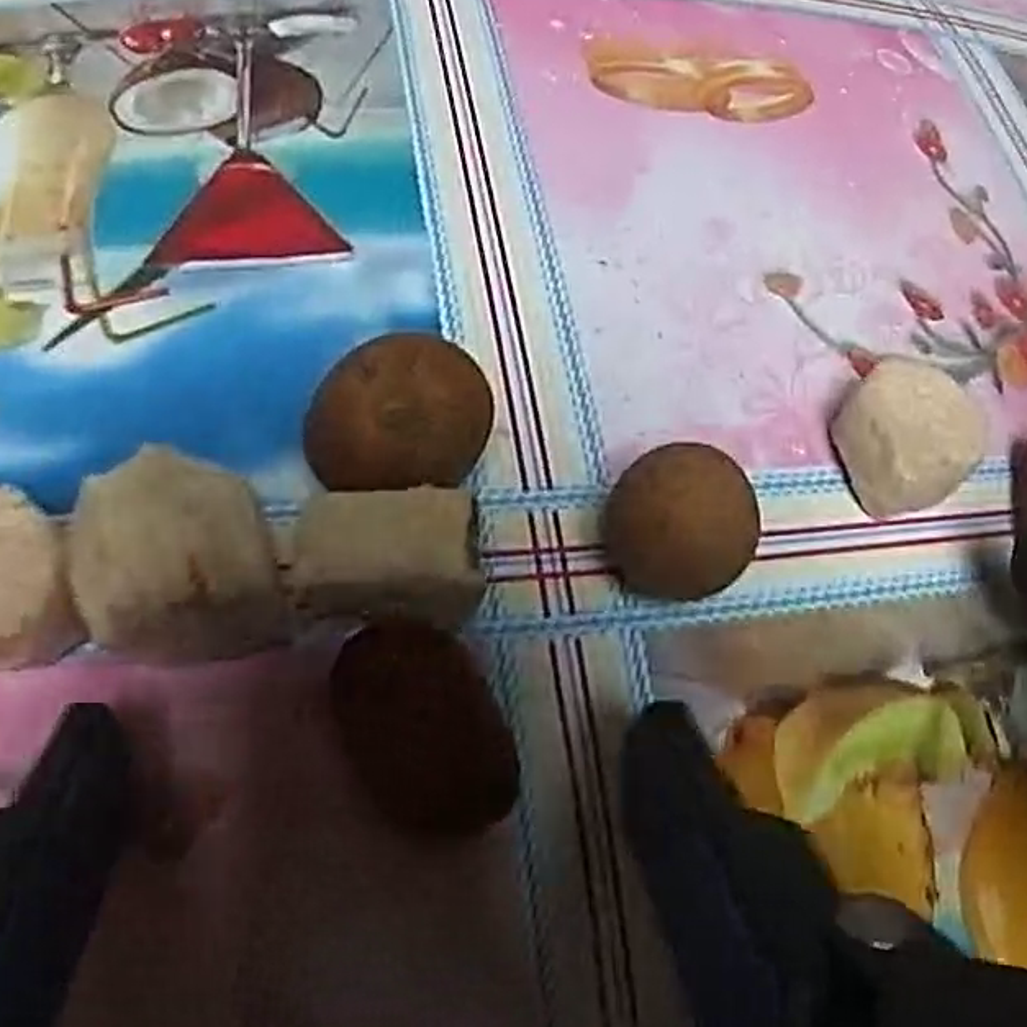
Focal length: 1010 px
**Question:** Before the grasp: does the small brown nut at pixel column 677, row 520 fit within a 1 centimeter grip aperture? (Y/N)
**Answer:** N

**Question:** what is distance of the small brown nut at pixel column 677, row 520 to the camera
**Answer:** It's 12.3 centimeters away.

